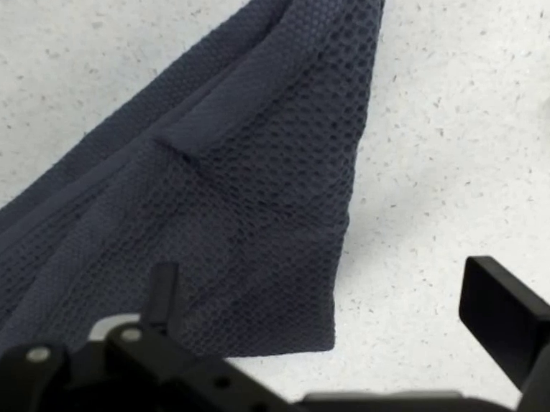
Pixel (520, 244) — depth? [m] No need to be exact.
0.34 meters.
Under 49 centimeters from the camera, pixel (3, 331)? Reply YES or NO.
YES.
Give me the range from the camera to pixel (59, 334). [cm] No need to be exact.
25 centimeters.
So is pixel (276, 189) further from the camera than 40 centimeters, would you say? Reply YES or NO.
NO.
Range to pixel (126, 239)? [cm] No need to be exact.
25 centimeters.
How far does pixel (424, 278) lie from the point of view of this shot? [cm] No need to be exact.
33 centimeters.
